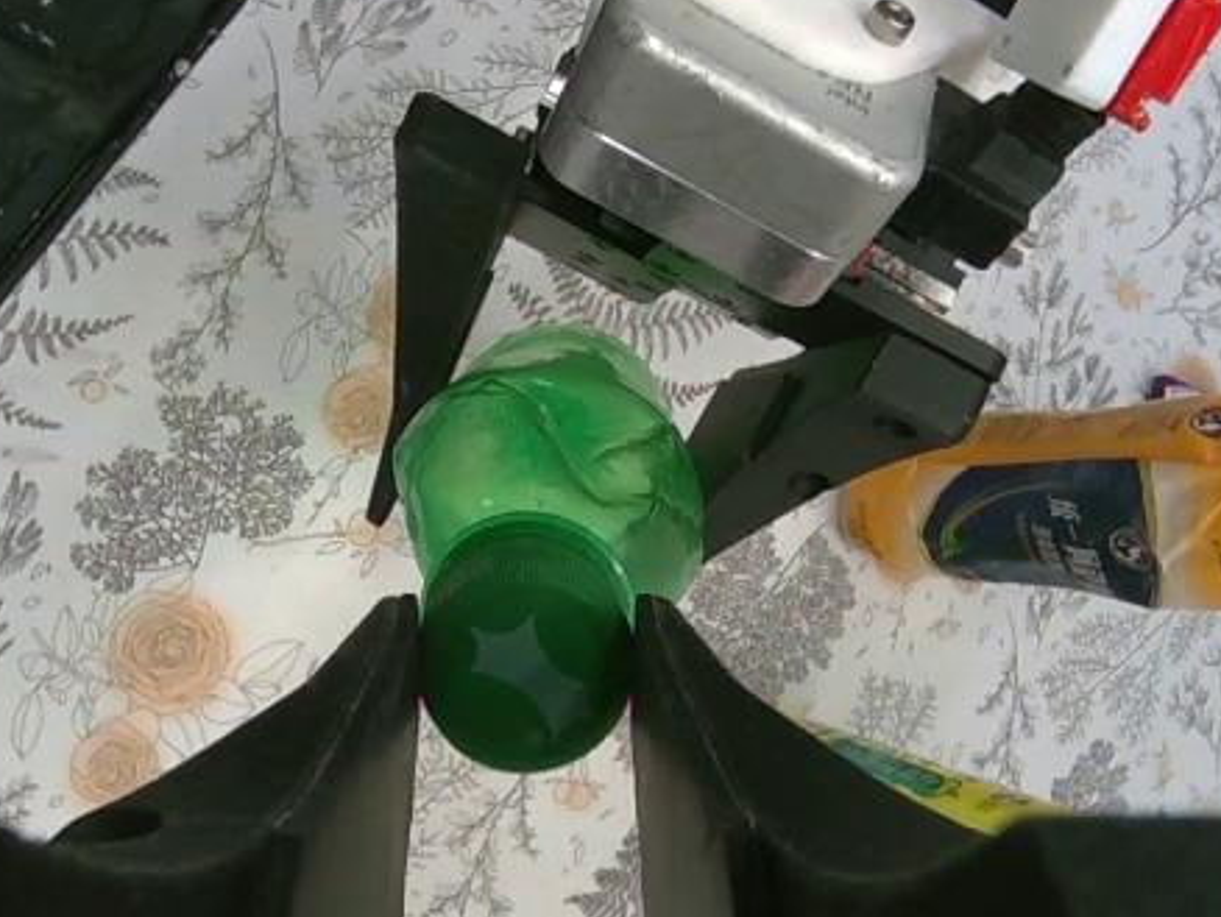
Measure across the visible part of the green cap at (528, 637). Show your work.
Physical size ~ 3.3 cm
Opposite edges: (528, 517), (528, 770)
Apparent size = 770 - 517 = 253 px
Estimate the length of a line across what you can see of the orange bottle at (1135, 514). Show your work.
Physical size ~ 6.5 cm
Opposite edges: (1135, 408), (1135, 603)
Apparent size = 603 - 408 = 195 px
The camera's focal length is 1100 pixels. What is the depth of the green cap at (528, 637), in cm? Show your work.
Depth = focal length * physical size / apparent size = 1100 * 3.3 / 253 = 14.3 cm
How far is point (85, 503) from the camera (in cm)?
36.0
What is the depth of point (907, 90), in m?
0.128
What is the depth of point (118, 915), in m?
0.038
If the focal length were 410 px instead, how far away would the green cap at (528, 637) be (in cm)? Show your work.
Depth = focal length * physical size / apparent size = 410 * 3.3 / 253 = 5.3 cm
